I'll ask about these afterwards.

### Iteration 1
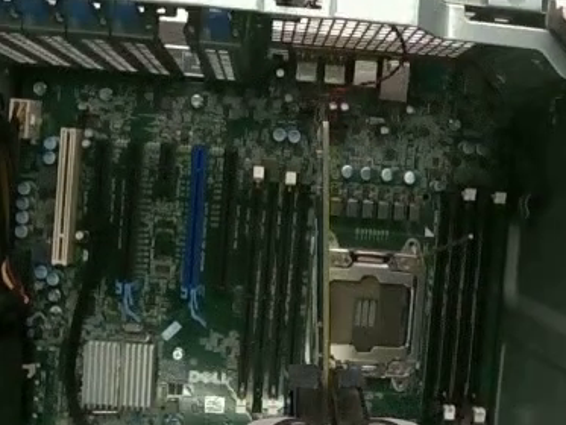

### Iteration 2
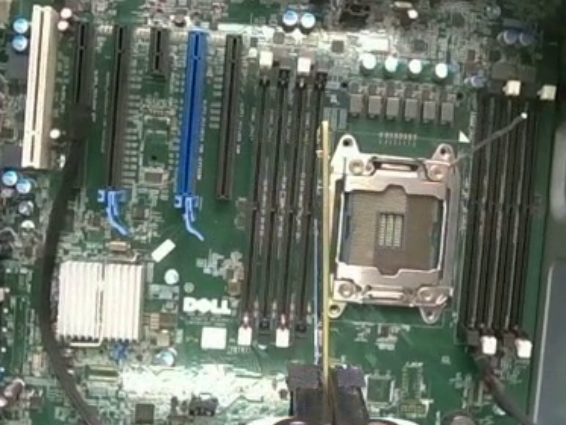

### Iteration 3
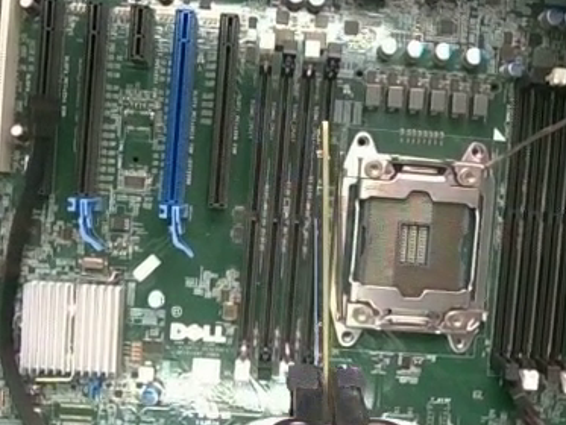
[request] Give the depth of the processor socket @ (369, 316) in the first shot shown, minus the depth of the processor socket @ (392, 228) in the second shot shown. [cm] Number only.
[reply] 5.7
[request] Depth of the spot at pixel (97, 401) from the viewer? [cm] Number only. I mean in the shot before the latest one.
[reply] 34.0
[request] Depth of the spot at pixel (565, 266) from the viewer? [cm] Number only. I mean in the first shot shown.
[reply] 32.4
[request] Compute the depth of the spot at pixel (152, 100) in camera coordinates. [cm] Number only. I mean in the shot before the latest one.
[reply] 33.3
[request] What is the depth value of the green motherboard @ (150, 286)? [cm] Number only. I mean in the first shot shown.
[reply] 39.3
